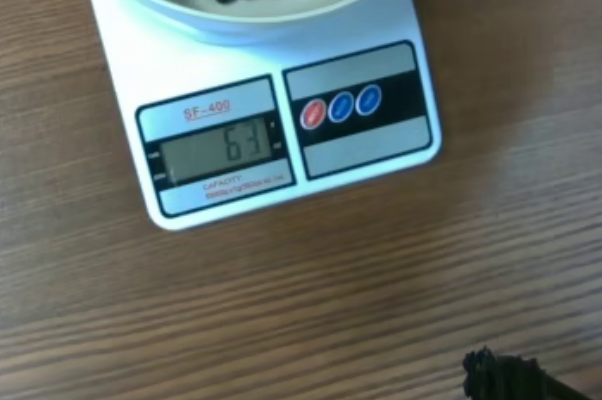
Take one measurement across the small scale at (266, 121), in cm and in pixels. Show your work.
Real span ≈ 15.0 cm
Edge pixels: (120, 101), (418, 26)
Apparent span = √((418 - 120)² + (101 - 26)²) = 307 px
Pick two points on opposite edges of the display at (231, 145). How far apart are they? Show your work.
Real span ≈ 5.1 cm
Edge pixels: (166, 164), (268, 136)
Apparent span = √((268 - 166)² + (164 - 136)²) = 106 px
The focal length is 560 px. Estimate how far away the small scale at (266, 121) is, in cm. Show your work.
Depth = focal length × real span / apparent span = 560 × 15.0 / 307 = 27.4 cm
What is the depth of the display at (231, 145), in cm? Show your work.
Depth = focal length × real span / apparent span = 560 × 5.1 / 106 = 26.9 cm
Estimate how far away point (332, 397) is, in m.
0.293
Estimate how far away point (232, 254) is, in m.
0.290
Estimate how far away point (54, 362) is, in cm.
28.1
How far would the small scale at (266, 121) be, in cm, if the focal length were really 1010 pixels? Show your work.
Depth = focal length × real span / apparent span = 1010 × 15.0 / 307 = 49.3 cm
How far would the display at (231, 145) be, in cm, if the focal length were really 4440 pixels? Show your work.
Depth = focal length × real span / apparent span = 4440 × 5.1 / 106 = 213.6 cm
